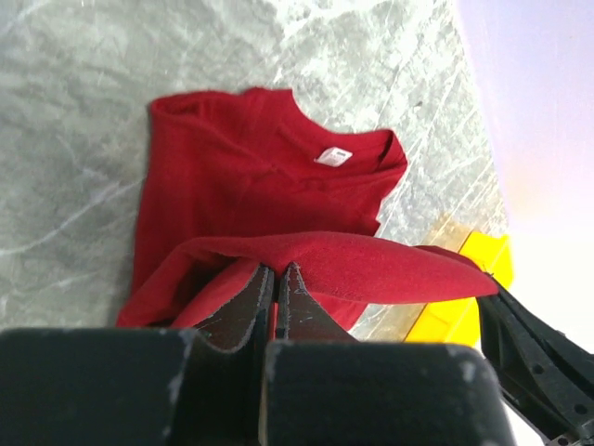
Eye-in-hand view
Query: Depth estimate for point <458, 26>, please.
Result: 376 mm
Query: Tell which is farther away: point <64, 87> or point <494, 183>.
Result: point <494, 183>
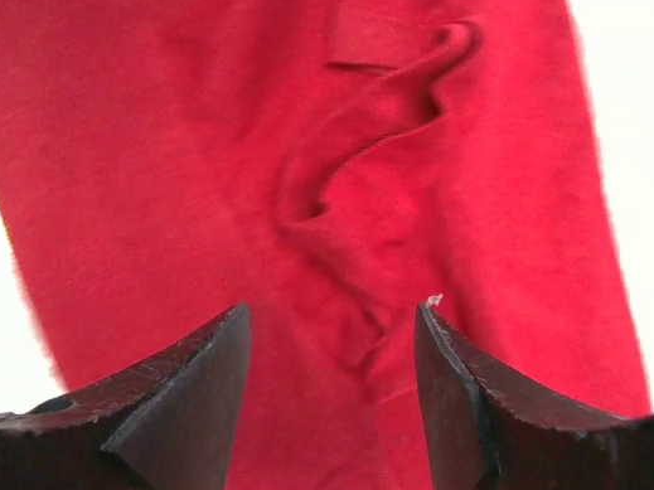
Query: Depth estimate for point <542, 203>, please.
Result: 223 mm
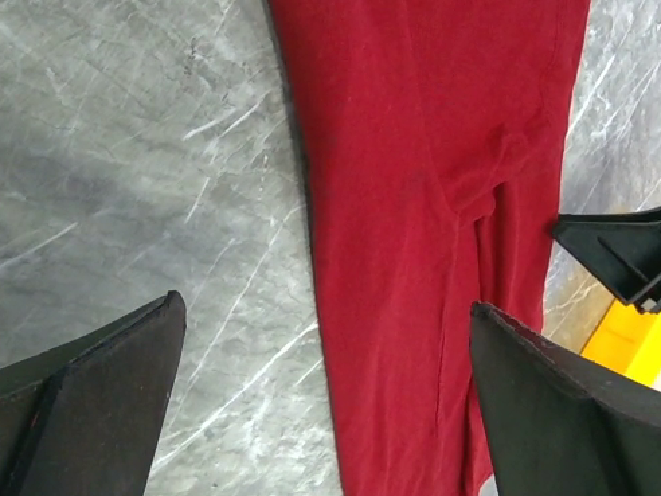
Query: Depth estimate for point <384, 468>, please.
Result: 402 mm
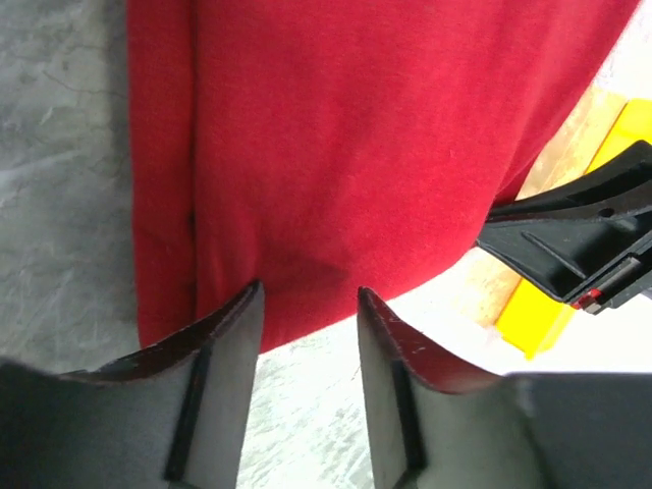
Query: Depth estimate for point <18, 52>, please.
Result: 83 mm
